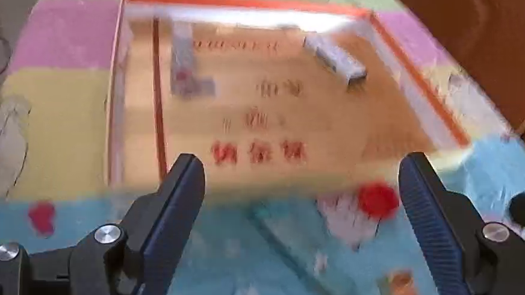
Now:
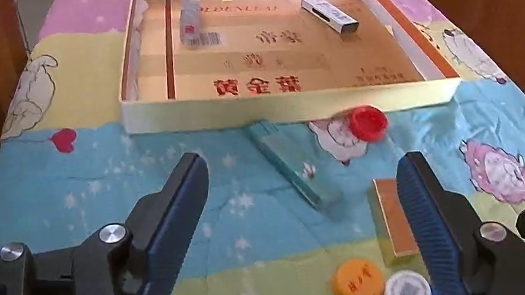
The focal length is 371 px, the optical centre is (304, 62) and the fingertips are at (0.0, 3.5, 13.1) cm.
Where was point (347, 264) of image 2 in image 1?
out of view
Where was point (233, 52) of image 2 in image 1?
[231, 106]
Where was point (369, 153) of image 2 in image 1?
[380, 233]
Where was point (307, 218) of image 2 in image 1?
out of view
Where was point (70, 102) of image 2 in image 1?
[47, 165]
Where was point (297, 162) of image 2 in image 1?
[305, 249]
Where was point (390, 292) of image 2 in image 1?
out of view
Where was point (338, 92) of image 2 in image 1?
[346, 161]
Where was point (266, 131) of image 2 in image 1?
[271, 211]
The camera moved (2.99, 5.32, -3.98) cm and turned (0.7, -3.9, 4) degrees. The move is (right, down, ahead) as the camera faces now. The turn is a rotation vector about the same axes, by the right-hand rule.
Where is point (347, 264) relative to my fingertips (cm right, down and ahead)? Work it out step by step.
In image 1: out of view, so can't triangulate
Estimated depth ≈ 19.2 cm
Right of the camera ≈ 2.5 cm
Down from the camera ≈ 11.8 cm
From the fingertips = (right, down, depth) − fingertips = (2.5, 11.8, 19.2) − (0.0, 3.5, 13.1) = (2.5, 8.3, 6.1) cm
Between the fingers? no
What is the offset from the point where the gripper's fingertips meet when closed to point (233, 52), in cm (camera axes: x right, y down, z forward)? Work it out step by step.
In image 1: (231, 106)
Lens distortion: small
Corrected for the turn = (231, 106) rotated by (-0.7, 3.9, -4) degrees = (260, 114)
Parallax in y = 114 − 52 = 62 px
Pixels from centre = 114 − 62 = 52 px
Depth = (focal length × move down − pixels from centre × move ahead) / parallax = (371 × 5.32 − 52 × (-3.98)) / 62 = (1973.72 − (-206.96)) / 62 = 2180.68 / 62 = 35.2 cm
Right of the camera ≈ -6.9 cm
Down from the camera ≈ -1.0 cm
From the fingertips = (right, down, depth) − fingertips = (-6.9, -1.0, 35.2) − (0.0, 3.5, 13.1) = (-6.9, -4.5, 22.1) cm
Between the fingers? no
